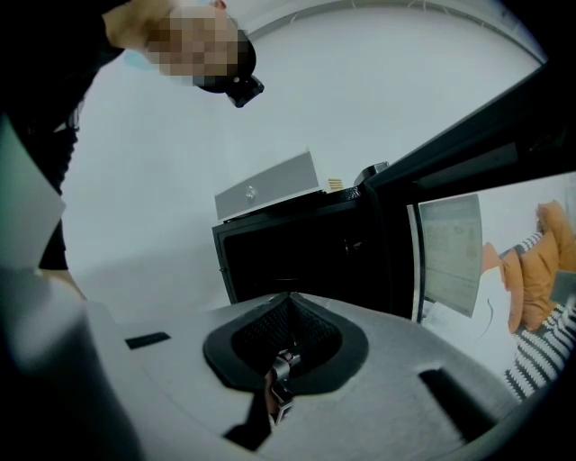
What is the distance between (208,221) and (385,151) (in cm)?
85.4

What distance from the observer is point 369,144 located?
441 mm

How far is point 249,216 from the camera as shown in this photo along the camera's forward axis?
0.882 feet

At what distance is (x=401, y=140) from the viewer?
386 mm

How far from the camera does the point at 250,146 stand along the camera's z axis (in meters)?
0.619

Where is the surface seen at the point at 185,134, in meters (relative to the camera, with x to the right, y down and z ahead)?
(-0.557, -0.504, 0.540)

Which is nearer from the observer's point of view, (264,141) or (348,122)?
(348,122)

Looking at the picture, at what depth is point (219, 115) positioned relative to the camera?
68.2 cm

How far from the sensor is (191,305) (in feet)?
1.544

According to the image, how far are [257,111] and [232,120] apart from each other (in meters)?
0.176

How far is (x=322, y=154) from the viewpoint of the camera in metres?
0.511

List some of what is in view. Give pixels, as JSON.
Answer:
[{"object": "glass door", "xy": [451, 252]}]

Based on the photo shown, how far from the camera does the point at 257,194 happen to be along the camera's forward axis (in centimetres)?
24.1

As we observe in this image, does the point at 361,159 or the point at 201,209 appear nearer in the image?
the point at 361,159

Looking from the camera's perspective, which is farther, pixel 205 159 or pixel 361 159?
pixel 205 159

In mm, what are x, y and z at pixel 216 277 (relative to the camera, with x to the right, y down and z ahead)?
(-365, 249, 612)

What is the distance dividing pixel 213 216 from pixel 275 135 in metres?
0.516

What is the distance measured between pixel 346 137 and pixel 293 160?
17.19 inches
